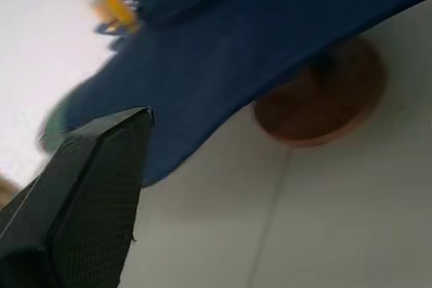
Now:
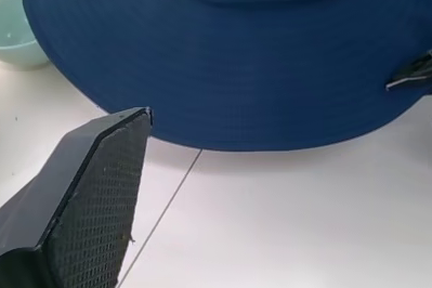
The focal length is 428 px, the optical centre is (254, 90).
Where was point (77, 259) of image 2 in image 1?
on the gripper
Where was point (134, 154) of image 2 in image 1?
on the gripper
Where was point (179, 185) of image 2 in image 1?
[258, 251]
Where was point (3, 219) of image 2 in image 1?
on the gripper
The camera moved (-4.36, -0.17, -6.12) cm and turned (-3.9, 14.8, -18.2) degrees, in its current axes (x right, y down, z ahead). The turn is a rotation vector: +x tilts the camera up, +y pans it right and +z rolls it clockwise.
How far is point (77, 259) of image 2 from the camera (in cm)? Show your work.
Match in image 1: it moves with the camera, so can't triangulate
Depth ≈ 6.4 cm
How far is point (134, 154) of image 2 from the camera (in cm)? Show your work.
Match in image 1: it moves with the camera, so can't triangulate
Depth ≈ 9.1 cm
